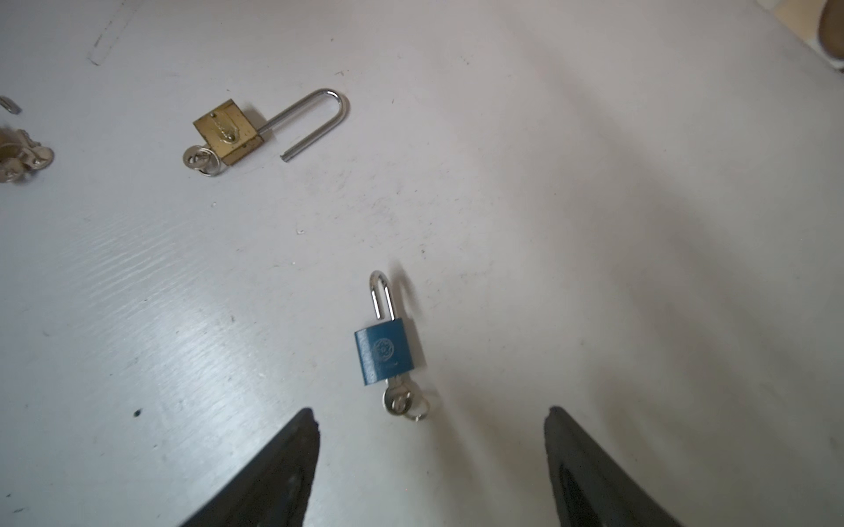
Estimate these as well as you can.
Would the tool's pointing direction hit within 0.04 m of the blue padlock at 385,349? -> yes
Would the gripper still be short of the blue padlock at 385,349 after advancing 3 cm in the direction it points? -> yes
